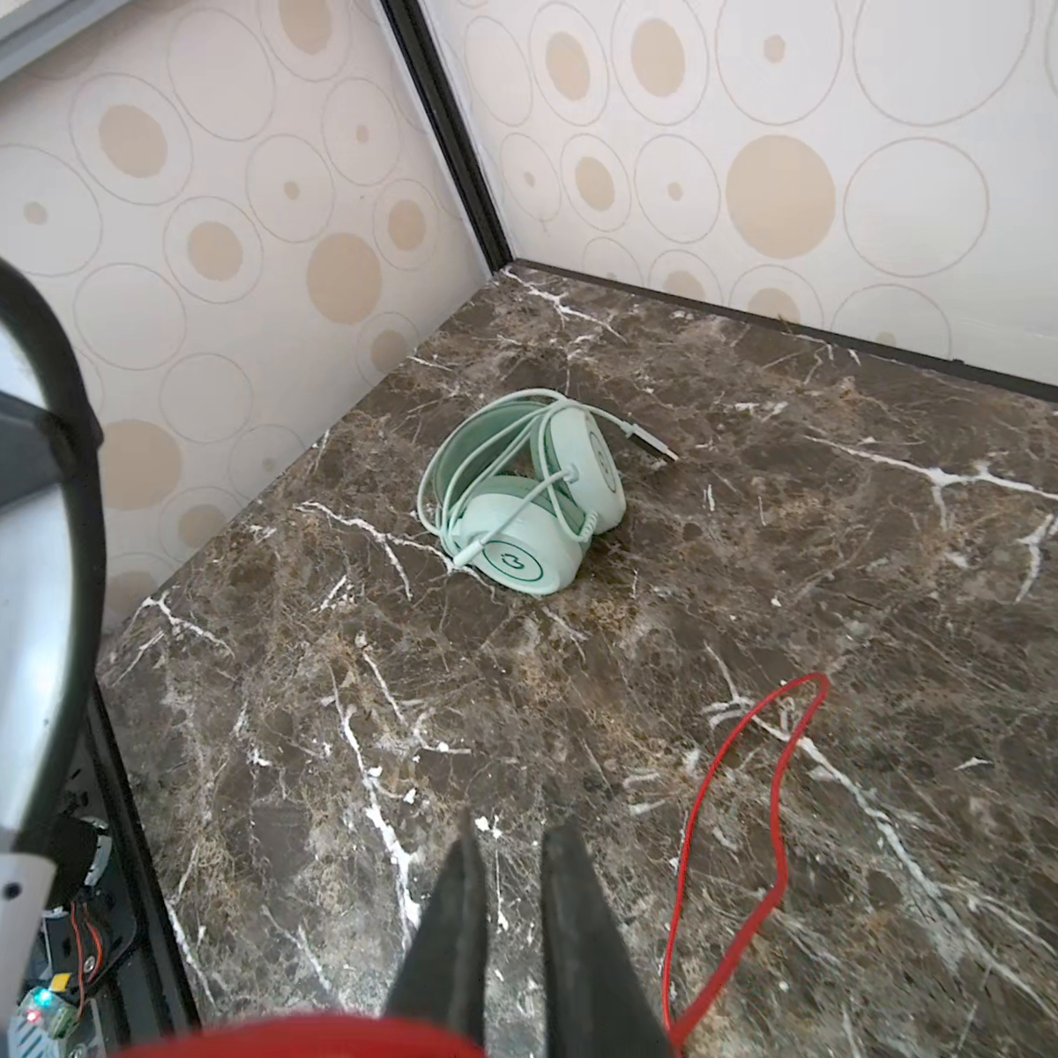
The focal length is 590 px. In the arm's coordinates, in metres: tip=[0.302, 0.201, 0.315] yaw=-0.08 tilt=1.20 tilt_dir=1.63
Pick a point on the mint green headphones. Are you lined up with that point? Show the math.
Mint green headphones: pixel (522, 495)
Going straight down, the gripper lands at: (704, 1002)
Offset right in the picture ≈ -0.063 m
Offset up in the picture ≈ 0.271 m
Picture right, in the arm's axes = (cos(yaw), sin(yaw)) = (cos(-0.08), sin(-0.08)) = (0.997, -0.080)
Picture up, in the arm's axes = (-sin(yaw), cos(yaw)) = (0.080, 0.997)
Move = offset right × picture right + offset up × picture up = -0.063 × (0.997, -0.080) + 0.271 × (0.080, 0.997) = (-0.041, 0.275) m
Goal = tip + move = (0.302, 0.201) + (-0.041, 0.275) = (0.261, 0.476) m
Distance to move = √((-0.041)² + 0.275²) = 0.278 m
Lined up (within 0.02 m)? 0.278 ≥ 0.02, so no
